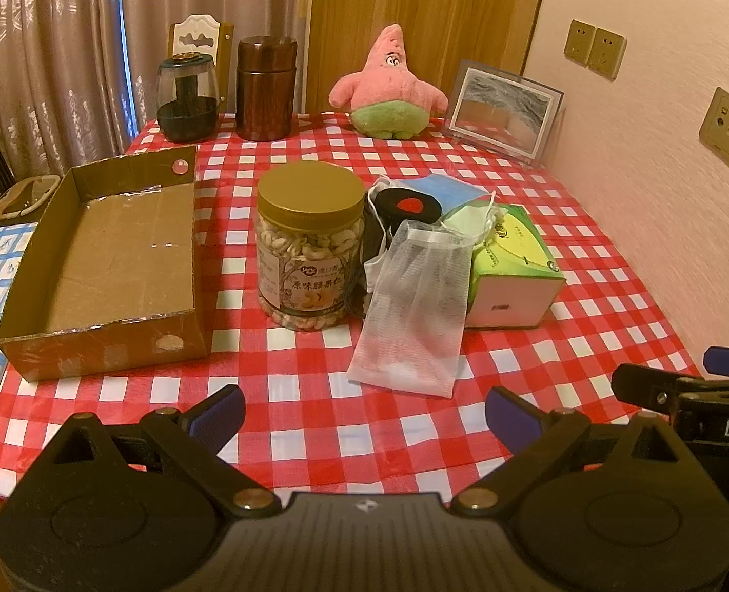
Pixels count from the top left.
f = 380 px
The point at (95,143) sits 142cm from the camera.
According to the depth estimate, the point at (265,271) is 34cm from the camera.
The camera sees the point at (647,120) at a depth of 44cm.
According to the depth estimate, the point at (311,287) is 34cm from the camera.
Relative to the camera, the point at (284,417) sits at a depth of 31cm.
